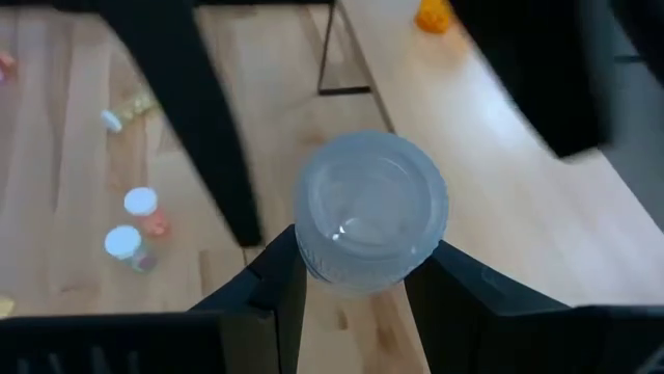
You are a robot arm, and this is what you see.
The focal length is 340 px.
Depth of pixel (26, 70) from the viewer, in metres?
Depth: 0.419 m.

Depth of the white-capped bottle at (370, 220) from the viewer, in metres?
Depth: 0.063 m.

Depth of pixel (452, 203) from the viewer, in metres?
Depth: 0.250 m.

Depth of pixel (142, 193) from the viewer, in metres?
Depth: 0.301 m.

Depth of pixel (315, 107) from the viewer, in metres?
Depth: 0.468 m.

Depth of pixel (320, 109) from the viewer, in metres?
Depth: 0.467 m.

